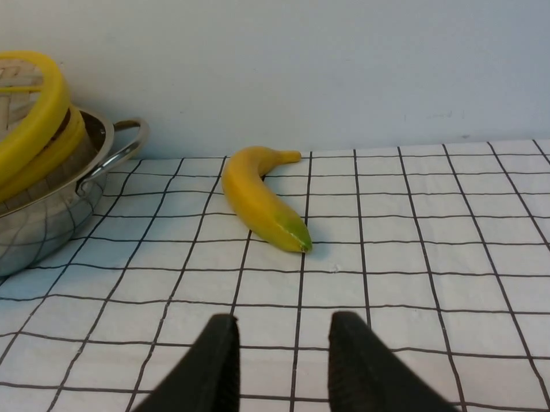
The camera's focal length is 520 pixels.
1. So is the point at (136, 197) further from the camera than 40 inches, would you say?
No
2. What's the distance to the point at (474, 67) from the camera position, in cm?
That's 53.9 centimeters.
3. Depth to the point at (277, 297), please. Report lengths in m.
Looks like 0.382 meters.
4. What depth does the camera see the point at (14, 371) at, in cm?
Roughly 33.8 centimeters from the viewpoint.
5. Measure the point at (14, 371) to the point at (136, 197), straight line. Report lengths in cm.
Roughly 23.0 centimeters in a straight line.
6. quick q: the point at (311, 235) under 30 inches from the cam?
Yes
